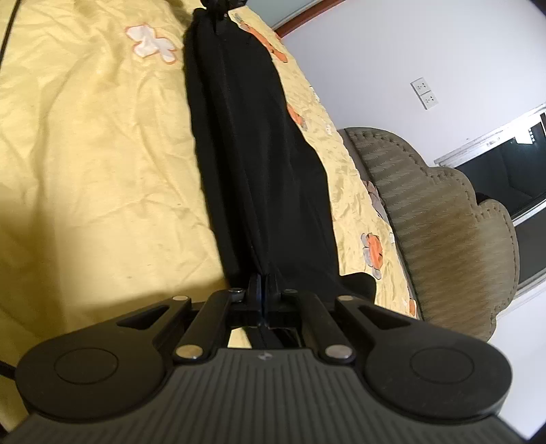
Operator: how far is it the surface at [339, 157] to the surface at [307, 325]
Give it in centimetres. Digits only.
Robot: 58.8
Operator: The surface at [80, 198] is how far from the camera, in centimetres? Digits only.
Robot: 9.7
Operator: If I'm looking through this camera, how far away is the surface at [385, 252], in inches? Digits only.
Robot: 25.4
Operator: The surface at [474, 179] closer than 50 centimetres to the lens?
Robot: no
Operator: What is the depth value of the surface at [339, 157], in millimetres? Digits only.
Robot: 604
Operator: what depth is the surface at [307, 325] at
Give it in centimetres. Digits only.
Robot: 7.3
